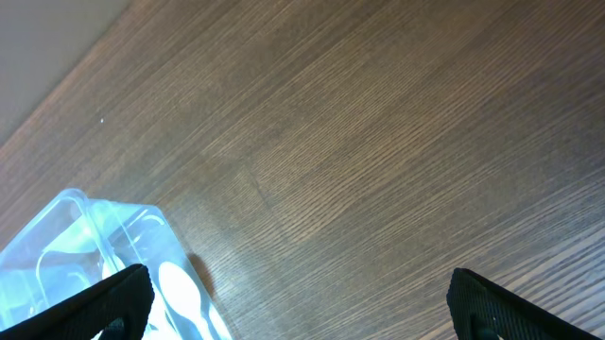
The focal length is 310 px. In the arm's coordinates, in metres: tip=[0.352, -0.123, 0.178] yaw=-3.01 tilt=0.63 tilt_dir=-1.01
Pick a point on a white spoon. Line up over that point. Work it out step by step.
White spoon: pixel (177, 284)
Spot straight below the gripper: (362, 236)
Error right in the picture ≈ -0.185 m
Error up in the picture ≈ -0.052 m
Picture right, in the arm's axes = (cos(yaw), sin(yaw)) = (cos(-3.01), sin(-3.01)) = (-0.991, -0.131)
Picture up, in the arm's axes = (-sin(yaw), cos(yaw)) = (0.131, -0.991)
Move = error right × picture right + error up × picture up = -0.185 × (-0.991, -0.131) + (-0.052) × (0.131, -0.991) = (0.177, 0.076) m
Goal = tip + move = (0.352, -0.123) + (0.177, 0.076) = (0.529, -0.047) m
Length of the move = √(0.177² + 0.076²) = 0.193 m
Lined up before moving (within 0.02 m)? 0.193 ≥ 0.02, so no
